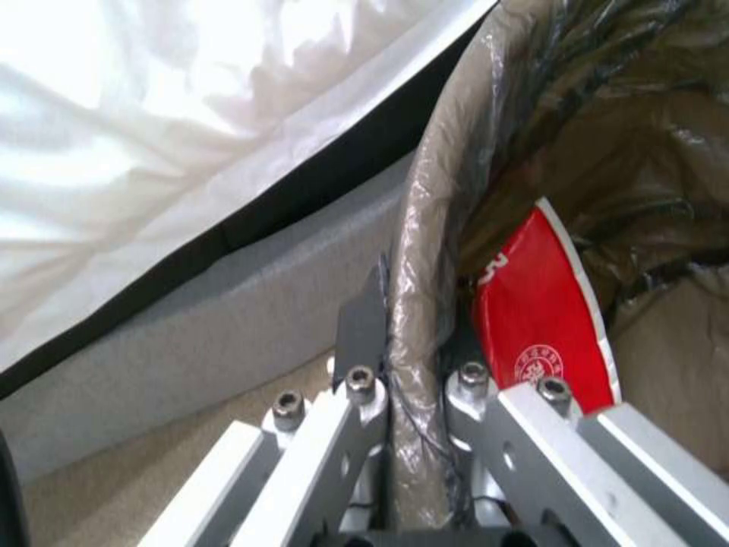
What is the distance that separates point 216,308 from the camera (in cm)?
44.6

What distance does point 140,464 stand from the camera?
1.752 feet

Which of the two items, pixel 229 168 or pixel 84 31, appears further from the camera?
pixel 229 168

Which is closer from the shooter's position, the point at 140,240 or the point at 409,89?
the point at 140,240

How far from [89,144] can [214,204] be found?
0.10 metres

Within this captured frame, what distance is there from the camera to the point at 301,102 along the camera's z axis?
1.078 feet

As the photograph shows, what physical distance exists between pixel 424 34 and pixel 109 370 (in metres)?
0.46

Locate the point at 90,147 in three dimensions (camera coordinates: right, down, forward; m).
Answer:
(-0.192, -0.068, 0.260)

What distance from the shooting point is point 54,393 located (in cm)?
44.7

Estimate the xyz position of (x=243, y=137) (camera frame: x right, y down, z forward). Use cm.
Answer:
(-10.3, -8.9, 31.7)

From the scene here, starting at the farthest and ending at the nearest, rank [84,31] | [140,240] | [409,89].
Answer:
1. [409,89]
2. [140,240]
3. [84,31]

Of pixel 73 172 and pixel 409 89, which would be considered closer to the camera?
pixel 73 172

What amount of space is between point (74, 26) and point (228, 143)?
0.11 meters

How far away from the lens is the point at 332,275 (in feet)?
1.60

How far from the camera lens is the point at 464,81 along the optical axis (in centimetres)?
12.2

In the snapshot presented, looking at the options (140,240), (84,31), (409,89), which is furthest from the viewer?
(409,89)

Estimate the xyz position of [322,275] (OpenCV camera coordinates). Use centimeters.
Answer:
(-5.3, -0.2, 48.2)

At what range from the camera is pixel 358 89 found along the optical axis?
35.2cm

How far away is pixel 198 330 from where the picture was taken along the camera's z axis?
453mm

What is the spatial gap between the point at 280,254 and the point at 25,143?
0.828 feet

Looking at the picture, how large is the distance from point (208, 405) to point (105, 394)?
0.13 metres

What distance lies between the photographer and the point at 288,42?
0.30 metres

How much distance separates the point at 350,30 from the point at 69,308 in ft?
0.96
